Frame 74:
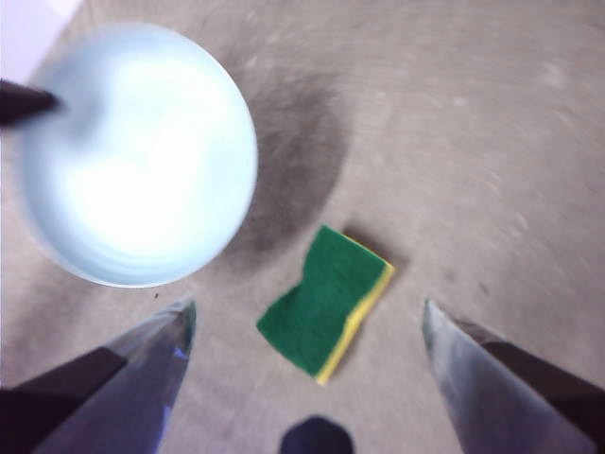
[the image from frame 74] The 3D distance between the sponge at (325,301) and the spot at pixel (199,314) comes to 0.137 m.
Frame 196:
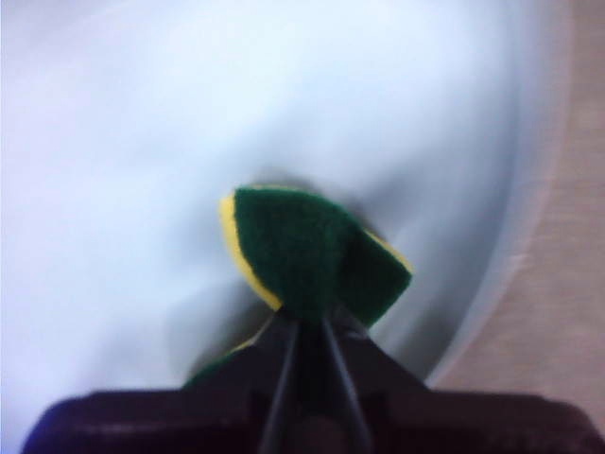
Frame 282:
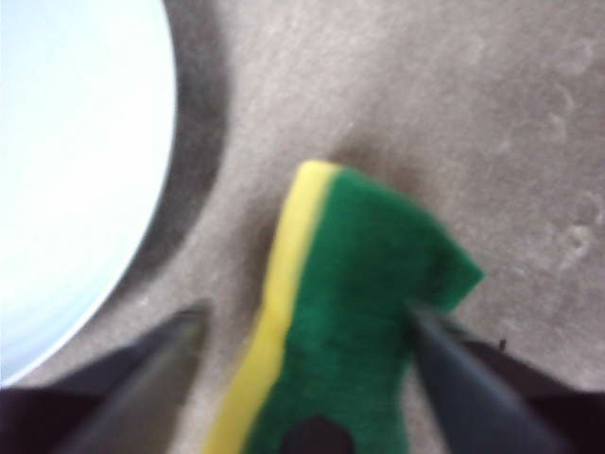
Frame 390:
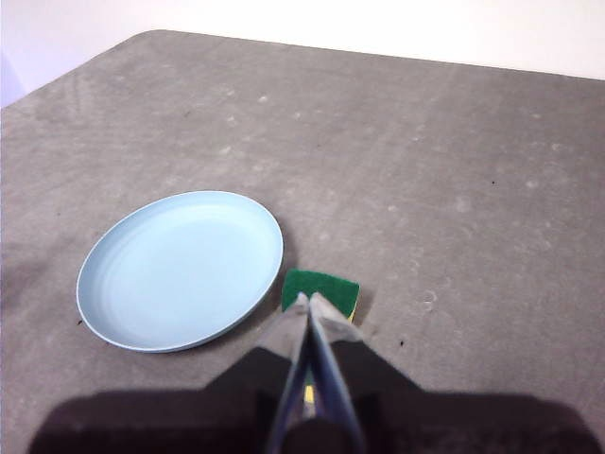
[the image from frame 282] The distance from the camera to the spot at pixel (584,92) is 0.146 m.
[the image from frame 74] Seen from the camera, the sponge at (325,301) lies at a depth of 0.313 m.
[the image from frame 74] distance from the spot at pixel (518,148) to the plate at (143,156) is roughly 0.286 m
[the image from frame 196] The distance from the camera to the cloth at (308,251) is 0.142 m.
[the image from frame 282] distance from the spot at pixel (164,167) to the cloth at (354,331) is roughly 0.078 m
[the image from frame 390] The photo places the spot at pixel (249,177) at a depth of 0.539 m.
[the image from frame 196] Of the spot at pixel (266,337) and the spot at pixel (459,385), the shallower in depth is the spot at pixel (266,337).
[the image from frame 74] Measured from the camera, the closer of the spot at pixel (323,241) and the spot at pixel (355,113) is the spot at pixel (323,241).
